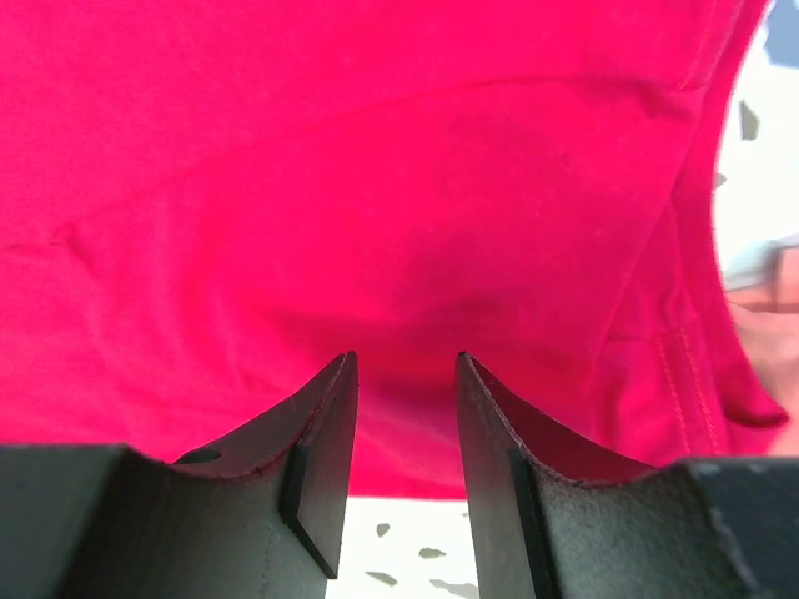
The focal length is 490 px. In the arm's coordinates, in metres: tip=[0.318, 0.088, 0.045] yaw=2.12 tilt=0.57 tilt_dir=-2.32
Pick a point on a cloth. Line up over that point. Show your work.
Cloth: pixel (251, 190)
Going straight down, the gripper lands at: (419, 331)
Gap right in the picture ≈ -0.058 m
Gap up in the picture ≈ 0.049 m
Picture right, in the arm's axes = (cos(yaw), sin(yaw)) = (cos(2.12), sin(2.12)) = (-0.522, 0.853)
Picture up, in the arm's axes = (-sin(yaw), cos(yaw)) = (-0.853, -0.522)
Move = gap right × picture right + gap up × picture up = -0.058 × (-0.522, 0.853) + 0.049 × (-0.853, -0.522) = (-0.012, -0.075) m
Target = tip + move = (0.318, 0.088) + (-0.012, -0.075) = (0.306, 0.013) m
Length of the move = √((-0.012)² + (-0.075)²) = 0.076 m
Lined up already (within 0.02 m)? 0.076 ≥ 0.02, so no
